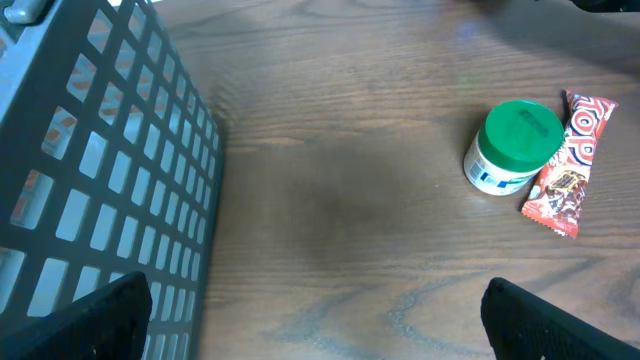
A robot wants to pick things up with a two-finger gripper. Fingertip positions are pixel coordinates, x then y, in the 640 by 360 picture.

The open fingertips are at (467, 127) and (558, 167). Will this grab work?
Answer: Yes

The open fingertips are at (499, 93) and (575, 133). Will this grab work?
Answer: No

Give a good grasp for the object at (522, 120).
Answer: [[471, 123], [554, 171]]

